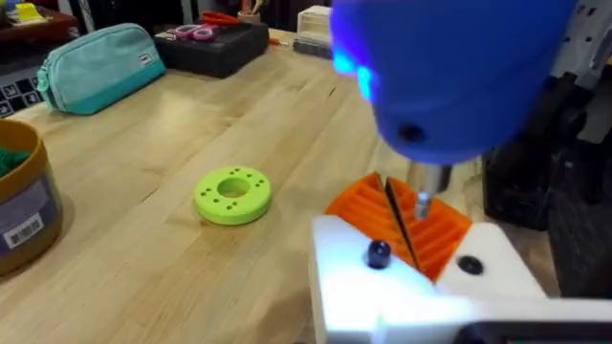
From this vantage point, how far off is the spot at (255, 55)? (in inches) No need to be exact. 33
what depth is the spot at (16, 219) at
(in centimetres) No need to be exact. 31
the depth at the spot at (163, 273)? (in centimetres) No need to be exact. 34
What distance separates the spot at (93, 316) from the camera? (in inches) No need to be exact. 12
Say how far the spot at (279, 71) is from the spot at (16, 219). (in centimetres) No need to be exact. 58
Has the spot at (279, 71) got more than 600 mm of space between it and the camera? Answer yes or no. yes
